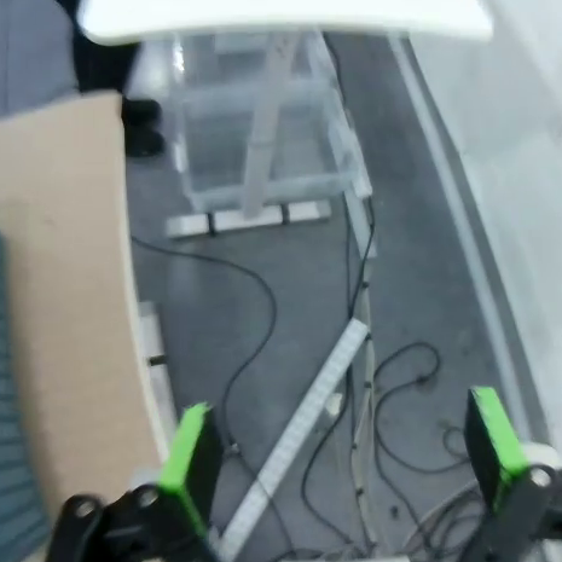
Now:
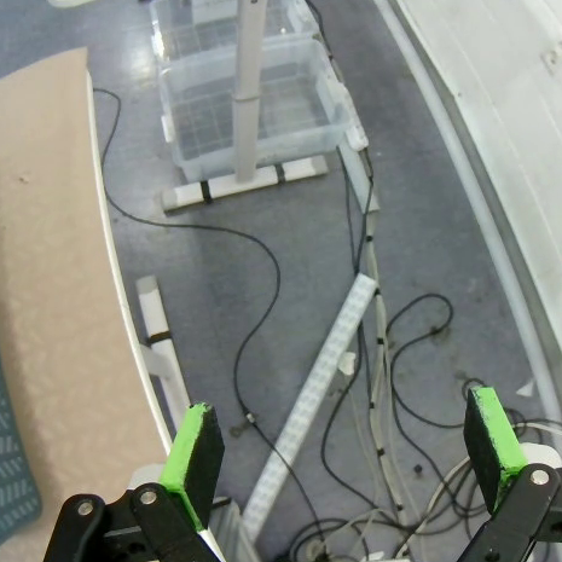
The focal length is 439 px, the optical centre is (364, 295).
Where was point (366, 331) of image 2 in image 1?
[355, 374]
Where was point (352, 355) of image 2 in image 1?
[339, 396]
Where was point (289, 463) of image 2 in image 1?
[270, 494]
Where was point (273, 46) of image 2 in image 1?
[291, 89]
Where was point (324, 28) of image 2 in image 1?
[341, 75]
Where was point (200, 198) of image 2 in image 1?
[205, 230]
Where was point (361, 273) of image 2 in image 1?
[355, 318]
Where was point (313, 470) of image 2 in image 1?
[293, 503]
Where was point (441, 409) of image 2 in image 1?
[421, 454]
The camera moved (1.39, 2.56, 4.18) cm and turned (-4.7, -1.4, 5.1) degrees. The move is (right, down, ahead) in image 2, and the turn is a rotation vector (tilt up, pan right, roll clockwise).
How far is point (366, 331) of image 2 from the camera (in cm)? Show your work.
In image 1: (355, 374)
Lens distortion: small
Without the rotation = (355, 374) rotated by (4.7, 1.4, -5.1) degrees = (371, 337)
Disparity in y = 337 - 331 = 6 px, too small to triangulate
Depth: about 122.7 cm
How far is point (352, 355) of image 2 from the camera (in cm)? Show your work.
In image 1: (339, 396)
Lens distortion: small
Without the rotation = (339, 396) rotated by (4.7, 1.4, -5.1) degrees = (357, 360)
Disparity in x = 357 - 352 = 5 px, too small to triangulate
Depth: about 119.3 cm
